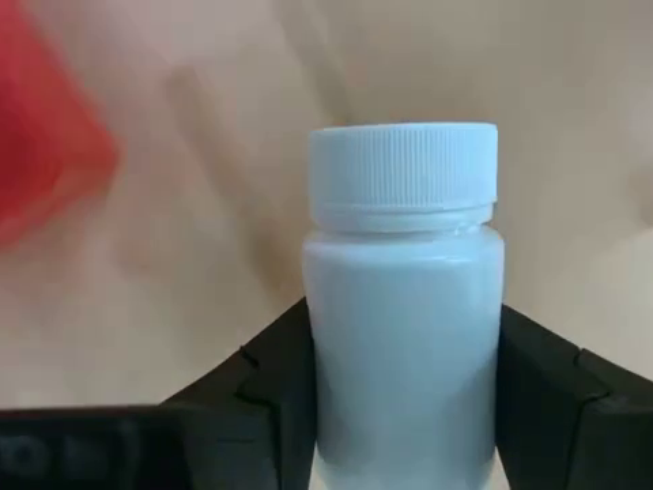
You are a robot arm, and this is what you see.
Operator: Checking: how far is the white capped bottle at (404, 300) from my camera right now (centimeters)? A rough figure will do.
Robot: Estimated at 7 cm.
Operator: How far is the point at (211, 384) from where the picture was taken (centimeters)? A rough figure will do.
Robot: Around 6 cm.
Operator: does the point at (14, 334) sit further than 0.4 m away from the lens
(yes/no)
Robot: no
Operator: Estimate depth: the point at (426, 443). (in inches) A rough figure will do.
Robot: Its depth is about 3 in.
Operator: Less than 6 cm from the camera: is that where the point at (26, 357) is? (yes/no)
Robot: no
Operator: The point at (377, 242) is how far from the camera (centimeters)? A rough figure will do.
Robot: The camera is 7 cm from the point at (377, 242).
